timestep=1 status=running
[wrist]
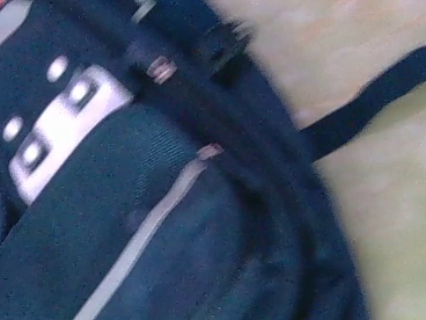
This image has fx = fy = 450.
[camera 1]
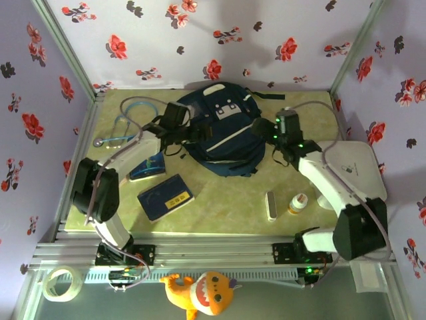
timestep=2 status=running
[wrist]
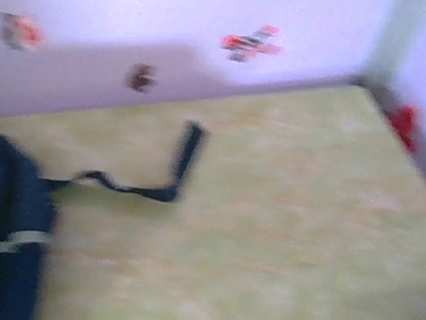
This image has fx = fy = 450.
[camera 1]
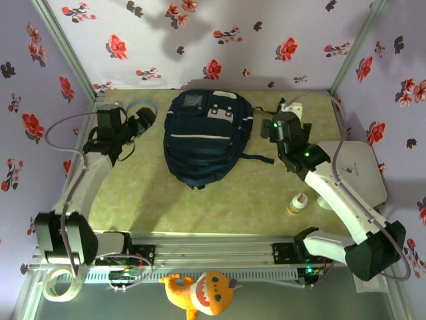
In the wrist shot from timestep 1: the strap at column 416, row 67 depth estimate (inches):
11.3
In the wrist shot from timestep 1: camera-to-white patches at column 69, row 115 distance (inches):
12.8
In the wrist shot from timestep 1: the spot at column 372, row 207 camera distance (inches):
10.7
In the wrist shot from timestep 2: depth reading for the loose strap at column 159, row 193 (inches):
18.0
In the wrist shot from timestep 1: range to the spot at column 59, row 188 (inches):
11.7
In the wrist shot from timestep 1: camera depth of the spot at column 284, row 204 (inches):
8.8
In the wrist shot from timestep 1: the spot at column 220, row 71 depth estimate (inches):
11.4
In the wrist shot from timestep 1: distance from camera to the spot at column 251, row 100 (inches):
10.5
